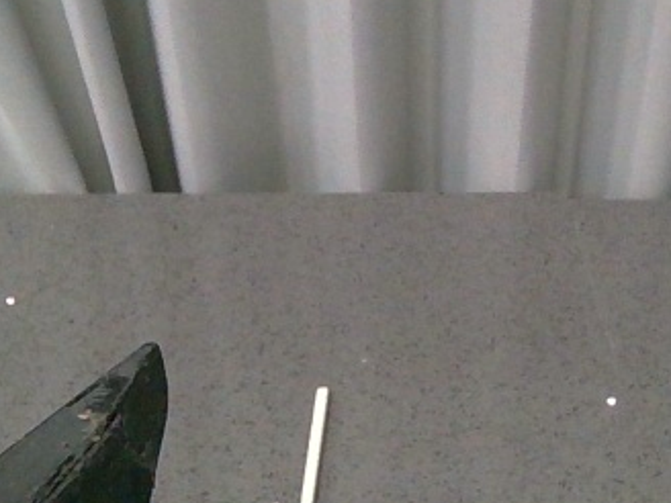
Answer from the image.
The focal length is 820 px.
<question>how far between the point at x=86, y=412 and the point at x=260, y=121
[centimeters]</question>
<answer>65.1</answer>
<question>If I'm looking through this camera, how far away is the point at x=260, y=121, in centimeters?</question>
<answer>72.4</answer>
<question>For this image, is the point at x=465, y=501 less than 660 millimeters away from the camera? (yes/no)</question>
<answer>Yes.</answer>
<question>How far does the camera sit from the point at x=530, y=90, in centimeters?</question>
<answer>62.9</answer>
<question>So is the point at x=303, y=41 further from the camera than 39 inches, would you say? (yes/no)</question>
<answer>No.</answer>
